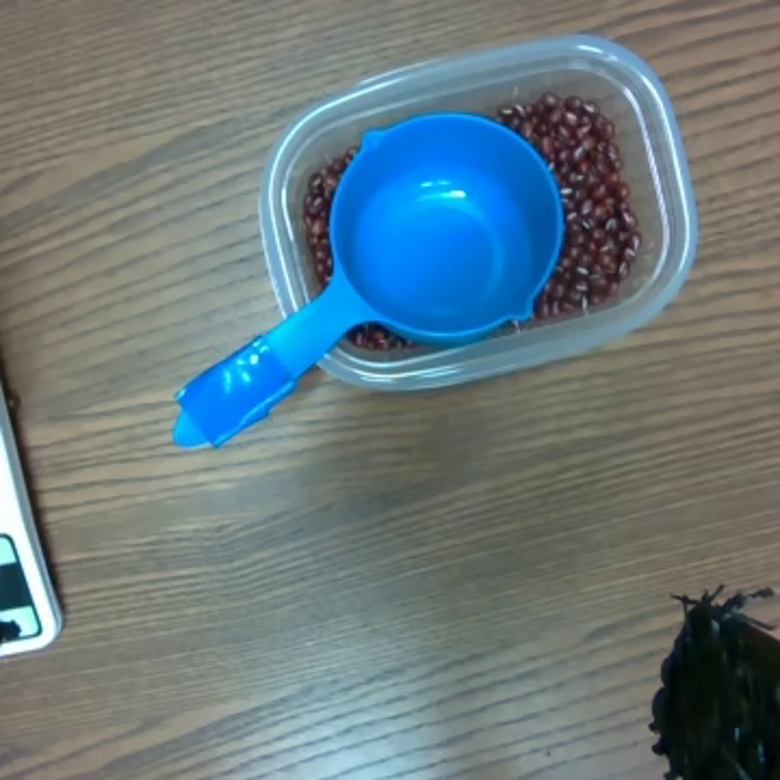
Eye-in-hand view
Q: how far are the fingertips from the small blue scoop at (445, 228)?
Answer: ~24.3 centimetres.
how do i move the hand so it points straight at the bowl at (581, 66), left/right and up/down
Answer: 9.1 centimetres right, 7.2 centimetres up.
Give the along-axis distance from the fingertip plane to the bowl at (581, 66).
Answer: ~21.9 centimetres.
